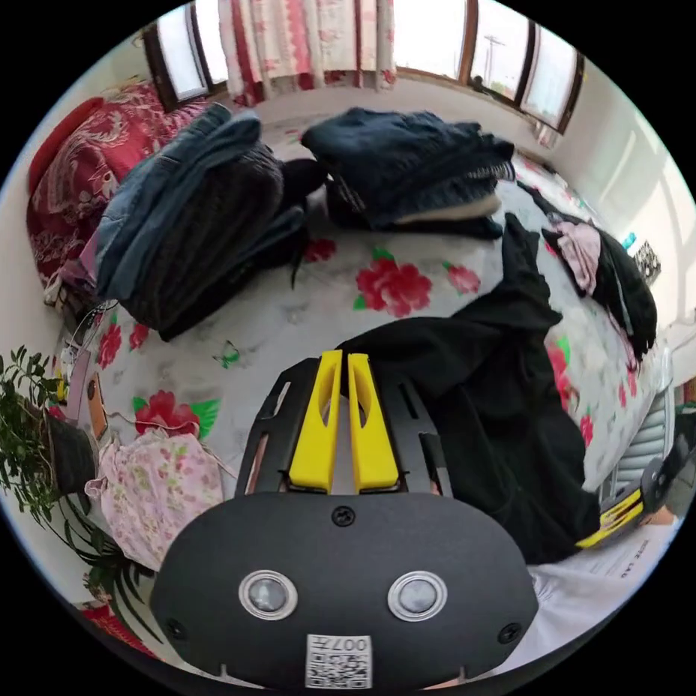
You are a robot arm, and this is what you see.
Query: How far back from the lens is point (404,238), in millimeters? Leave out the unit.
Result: 539
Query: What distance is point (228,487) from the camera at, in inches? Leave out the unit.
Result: 13.0
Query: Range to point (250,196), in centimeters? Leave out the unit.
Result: 27.3
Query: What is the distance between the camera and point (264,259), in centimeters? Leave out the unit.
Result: 46.6
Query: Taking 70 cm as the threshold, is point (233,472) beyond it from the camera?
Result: no
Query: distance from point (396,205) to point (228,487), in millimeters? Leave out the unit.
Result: 709
